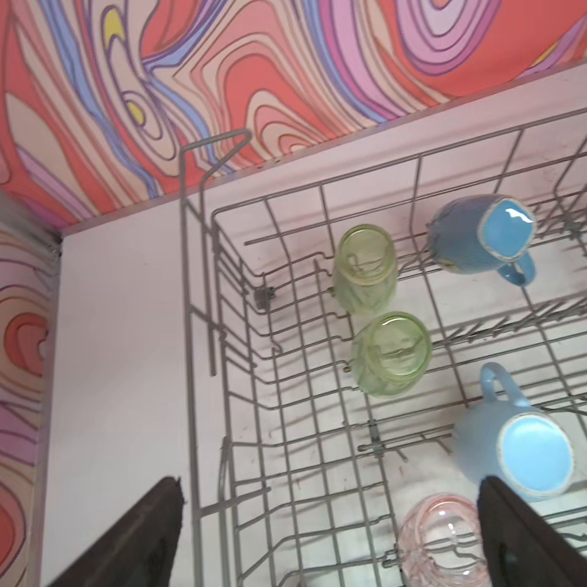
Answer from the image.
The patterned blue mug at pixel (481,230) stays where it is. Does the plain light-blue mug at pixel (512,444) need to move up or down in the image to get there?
Up.
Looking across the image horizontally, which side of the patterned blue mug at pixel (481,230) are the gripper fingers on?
Left.
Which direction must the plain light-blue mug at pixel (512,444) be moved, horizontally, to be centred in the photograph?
Left.
